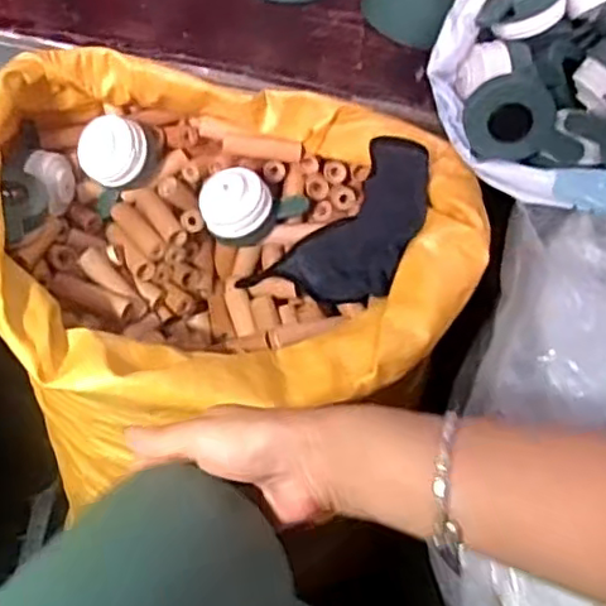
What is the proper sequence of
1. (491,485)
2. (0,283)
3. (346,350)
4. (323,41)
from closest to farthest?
(491,485) < (0,283) < (346,350) < (323,41)

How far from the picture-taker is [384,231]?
0.657m

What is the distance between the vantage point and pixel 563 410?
538 millimetres

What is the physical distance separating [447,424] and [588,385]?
0.182m

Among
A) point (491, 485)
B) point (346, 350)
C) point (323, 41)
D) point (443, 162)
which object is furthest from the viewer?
point (323, 41)

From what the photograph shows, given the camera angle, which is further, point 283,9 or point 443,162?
point 283,9

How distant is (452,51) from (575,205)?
18.0cm

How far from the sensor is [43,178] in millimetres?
658

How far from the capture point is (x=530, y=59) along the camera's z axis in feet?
2.214

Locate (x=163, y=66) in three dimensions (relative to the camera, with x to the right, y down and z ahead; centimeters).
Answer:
(-13.7, -23.3, 67.1)

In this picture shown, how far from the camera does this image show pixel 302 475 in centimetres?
39.9

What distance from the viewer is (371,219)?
66.4 centimetres

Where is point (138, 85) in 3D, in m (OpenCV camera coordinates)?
(-0.166, -0.220, 0.684)

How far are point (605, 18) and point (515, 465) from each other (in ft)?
1.587

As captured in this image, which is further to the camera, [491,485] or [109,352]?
[109,352]

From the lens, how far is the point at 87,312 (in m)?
0.662

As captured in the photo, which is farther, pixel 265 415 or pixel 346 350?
pixel 346 350

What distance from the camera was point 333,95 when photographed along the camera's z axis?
0.708m

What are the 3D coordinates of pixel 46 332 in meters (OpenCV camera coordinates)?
(-0.200, 0.023, 0.536)

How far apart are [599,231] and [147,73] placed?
43.1 cm

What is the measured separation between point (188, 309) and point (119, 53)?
0.864ft

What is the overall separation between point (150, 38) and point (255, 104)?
133mm

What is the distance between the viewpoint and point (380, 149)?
0.672m
